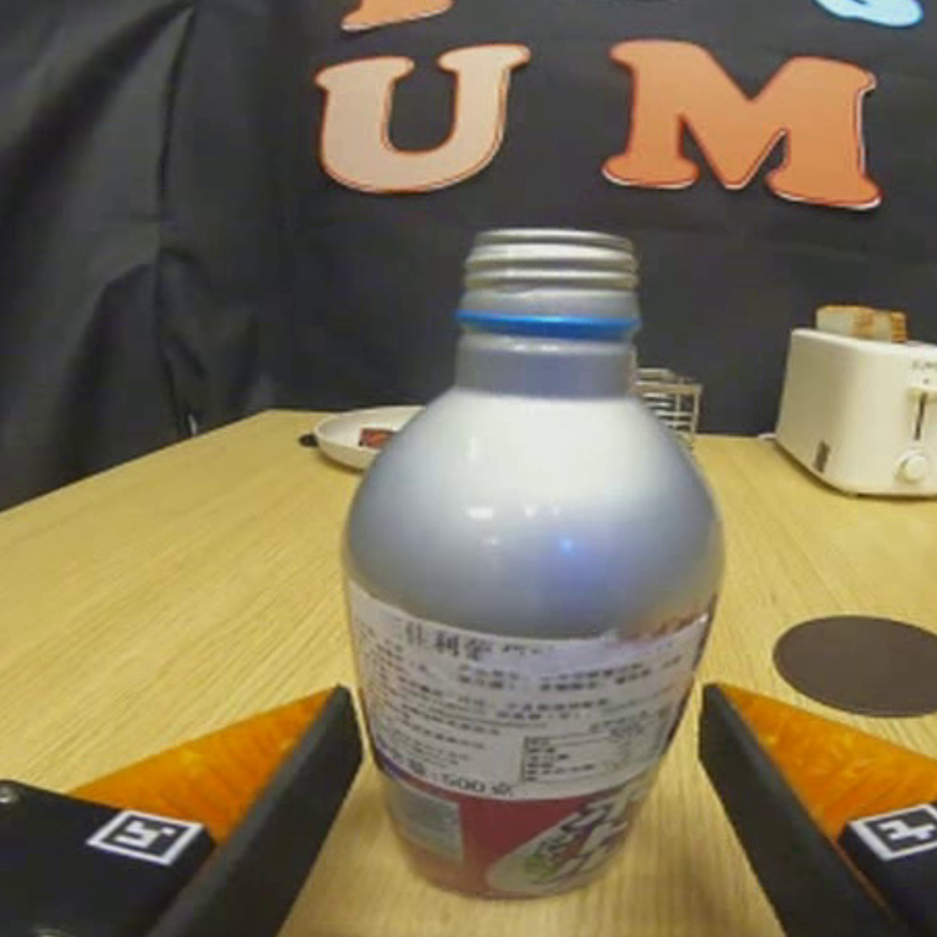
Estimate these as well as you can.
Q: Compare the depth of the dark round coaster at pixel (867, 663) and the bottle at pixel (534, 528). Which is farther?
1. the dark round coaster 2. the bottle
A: 1
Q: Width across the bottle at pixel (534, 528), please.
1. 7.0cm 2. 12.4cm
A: 1
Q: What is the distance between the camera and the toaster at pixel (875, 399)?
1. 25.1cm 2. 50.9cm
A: 2
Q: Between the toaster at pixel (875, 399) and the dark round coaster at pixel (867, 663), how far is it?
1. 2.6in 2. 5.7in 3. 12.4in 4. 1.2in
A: 3
